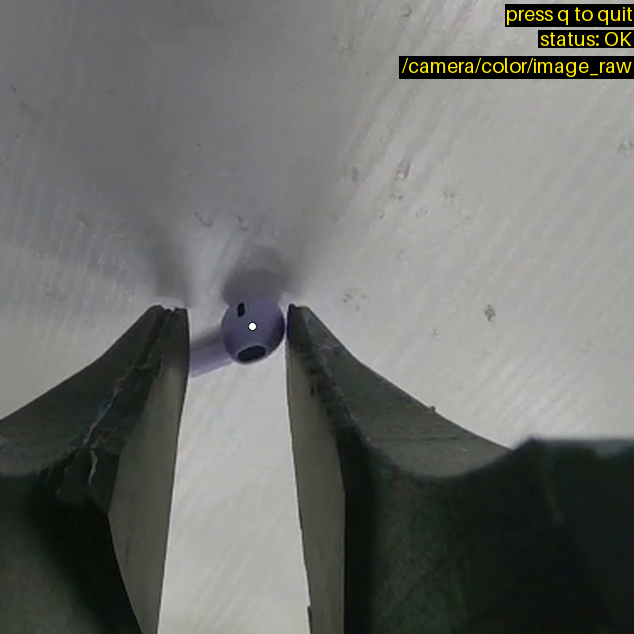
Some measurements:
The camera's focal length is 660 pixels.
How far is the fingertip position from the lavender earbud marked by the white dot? 0.5 cm
